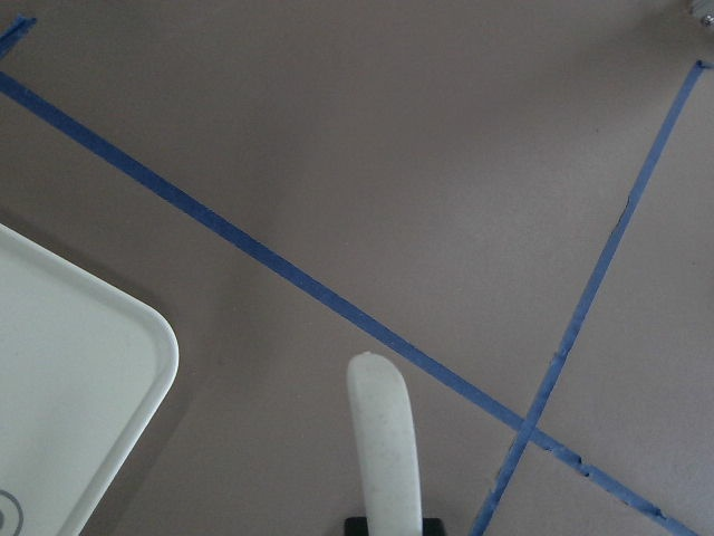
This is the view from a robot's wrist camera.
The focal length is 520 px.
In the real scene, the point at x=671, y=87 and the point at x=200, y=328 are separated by 414mm, point to point.
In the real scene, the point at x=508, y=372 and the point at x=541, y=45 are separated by 246mm, point to point.
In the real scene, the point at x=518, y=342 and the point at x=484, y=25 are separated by 232mm, point to point.
